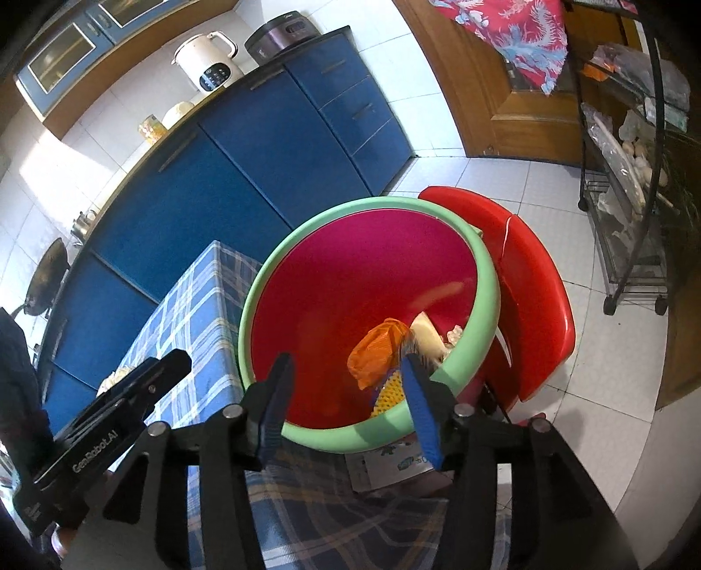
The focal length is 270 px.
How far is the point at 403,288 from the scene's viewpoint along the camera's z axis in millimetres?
363

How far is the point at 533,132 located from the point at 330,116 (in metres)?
0.803

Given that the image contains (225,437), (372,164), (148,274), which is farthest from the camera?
(372,164)

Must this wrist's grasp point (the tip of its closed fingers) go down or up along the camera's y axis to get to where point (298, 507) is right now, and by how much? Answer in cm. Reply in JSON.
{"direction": "down", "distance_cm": 12.0}

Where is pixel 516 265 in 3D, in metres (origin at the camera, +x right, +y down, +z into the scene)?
(0.164, -0.025, 0.226)

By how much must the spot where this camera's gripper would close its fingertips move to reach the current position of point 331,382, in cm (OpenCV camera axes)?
(-2.5, 8.9, 22.4)

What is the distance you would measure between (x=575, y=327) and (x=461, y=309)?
1.515 ft

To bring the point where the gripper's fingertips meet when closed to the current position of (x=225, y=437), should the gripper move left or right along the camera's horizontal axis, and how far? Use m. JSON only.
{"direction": "left", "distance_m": 0.036}

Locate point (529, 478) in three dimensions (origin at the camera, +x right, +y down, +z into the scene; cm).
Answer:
(4.9, 5.1, 4.7)

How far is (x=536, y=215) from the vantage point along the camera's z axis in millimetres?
729

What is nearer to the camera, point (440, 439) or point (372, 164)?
point (440, 439)

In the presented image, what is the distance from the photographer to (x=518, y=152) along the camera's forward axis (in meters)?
0.857

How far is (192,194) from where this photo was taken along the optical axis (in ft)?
2.100

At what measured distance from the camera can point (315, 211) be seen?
3.135ft

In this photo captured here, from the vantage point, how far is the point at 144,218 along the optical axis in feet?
1.833

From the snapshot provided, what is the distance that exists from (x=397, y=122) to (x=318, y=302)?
1.157 m

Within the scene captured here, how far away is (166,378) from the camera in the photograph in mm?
130

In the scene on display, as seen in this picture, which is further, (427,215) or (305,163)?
(305,163)

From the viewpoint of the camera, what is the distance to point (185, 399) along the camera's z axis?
22.7 cm

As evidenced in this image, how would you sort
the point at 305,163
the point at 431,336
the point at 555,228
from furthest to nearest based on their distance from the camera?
1. the point at 305,163
2. the point at 555,228
3. the point at 431,336

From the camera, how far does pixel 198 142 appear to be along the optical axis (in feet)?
1.962

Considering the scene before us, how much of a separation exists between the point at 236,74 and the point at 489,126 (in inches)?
39.10

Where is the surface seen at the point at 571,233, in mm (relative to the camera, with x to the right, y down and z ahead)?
(708, -181, 624)

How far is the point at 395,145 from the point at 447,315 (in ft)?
3.494

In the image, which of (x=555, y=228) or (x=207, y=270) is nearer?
(x=207, y=270)

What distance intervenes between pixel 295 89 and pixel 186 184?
0.501 meters

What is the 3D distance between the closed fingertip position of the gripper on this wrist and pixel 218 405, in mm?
145
